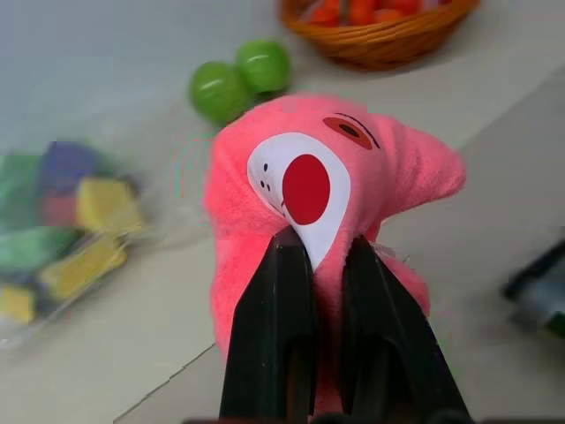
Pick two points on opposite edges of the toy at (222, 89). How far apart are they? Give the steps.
Physical size ≈ 6.7 cm
Edges: (193, 104), (242, 80)
Size in the image = sqrt((242 - 193)^2 + (104 - 80)^2) = 55 px
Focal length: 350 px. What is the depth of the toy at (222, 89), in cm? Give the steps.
Distance = focal length * physical size / size in the image = 350 * 6.7 / 55 = 42.6 cm
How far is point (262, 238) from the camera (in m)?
0.11
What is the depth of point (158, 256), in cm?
33.1
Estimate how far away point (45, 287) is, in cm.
30.0
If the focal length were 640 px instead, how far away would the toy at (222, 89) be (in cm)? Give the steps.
Distance = focal length * physical size / size in the image = 640 * 6.7 / 55 = 78.0 cm
